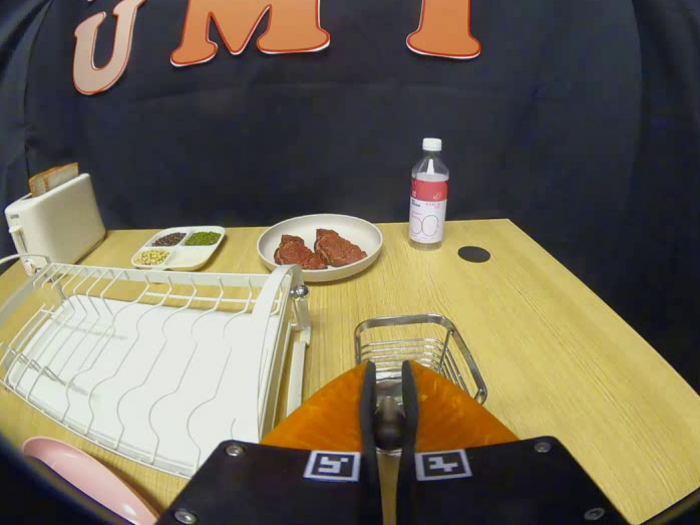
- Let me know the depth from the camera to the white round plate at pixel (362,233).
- approximately 0.529 m
